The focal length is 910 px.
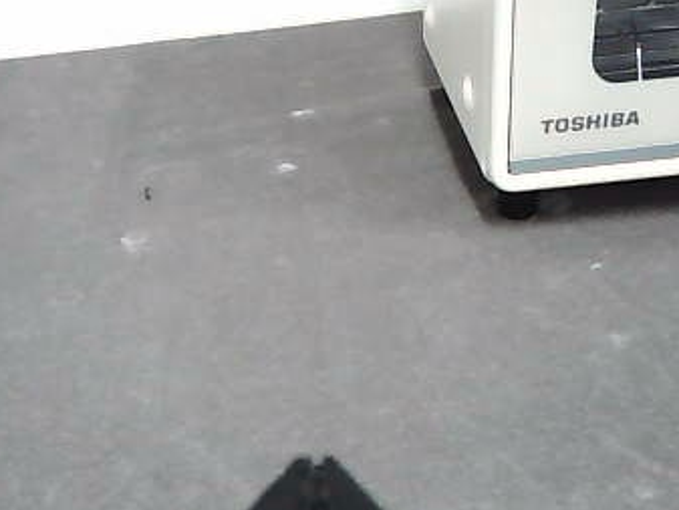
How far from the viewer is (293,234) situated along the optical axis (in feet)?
1.441

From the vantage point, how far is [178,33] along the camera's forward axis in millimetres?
708

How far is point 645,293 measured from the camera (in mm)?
375

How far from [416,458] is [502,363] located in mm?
61

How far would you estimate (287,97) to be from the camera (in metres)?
0.591

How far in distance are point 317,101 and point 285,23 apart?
156 millimetres

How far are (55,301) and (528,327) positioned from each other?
0.205 m

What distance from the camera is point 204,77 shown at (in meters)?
0.638

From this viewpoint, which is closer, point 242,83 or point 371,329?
point 371,329

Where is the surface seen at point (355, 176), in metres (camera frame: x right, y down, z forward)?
(0.008, -0.042, 0.488)

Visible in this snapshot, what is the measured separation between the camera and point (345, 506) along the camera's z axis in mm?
111

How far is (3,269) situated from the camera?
0.430 metres

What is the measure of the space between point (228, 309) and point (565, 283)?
0.142m

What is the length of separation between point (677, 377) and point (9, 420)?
0.243 m

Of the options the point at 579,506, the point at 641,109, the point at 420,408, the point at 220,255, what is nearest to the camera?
the point at 579,506

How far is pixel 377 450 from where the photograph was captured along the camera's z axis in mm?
307

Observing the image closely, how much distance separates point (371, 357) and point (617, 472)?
101mm

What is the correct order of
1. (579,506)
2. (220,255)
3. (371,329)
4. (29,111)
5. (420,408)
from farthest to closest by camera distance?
(29,111), (220,255), (371,329), (420,408), (579,506)

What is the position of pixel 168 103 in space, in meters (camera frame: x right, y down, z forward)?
(-0.112, -0.099, 0.601)

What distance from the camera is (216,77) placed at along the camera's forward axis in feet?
2.086

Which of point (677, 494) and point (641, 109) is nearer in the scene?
point (677, 494)

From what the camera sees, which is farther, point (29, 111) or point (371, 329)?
point (29, 111)

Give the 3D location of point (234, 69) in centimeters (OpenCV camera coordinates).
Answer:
(-7.3, -12.9, 64.5)
